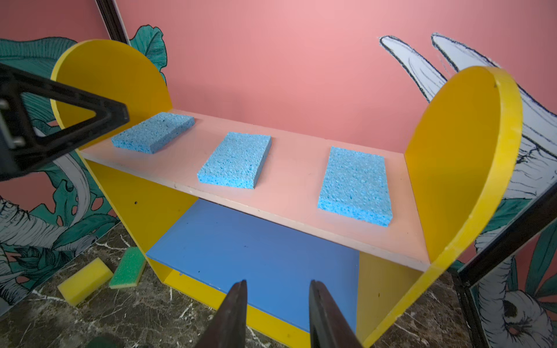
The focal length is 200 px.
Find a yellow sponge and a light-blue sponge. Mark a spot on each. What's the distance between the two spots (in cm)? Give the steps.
Yellow sponge: pixel (78, 286), depth ≈ 52.3 cm
Light-blue sponge: pixel (354, 190), depth ≈ 22.8 cm
Difference across the image ≈ 67.6 cm
Depth difference = 52.3 − 22.8 = 29.5 cm
Straight-line distance = √(difference across the image² + depth difference²) = √(67.6² + 29.5²) = 73.8 cm
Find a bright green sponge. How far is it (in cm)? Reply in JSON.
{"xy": [128, 272], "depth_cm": 56.5}
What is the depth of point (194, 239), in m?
0.505
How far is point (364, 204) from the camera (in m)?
0.210
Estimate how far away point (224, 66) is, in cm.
58.0
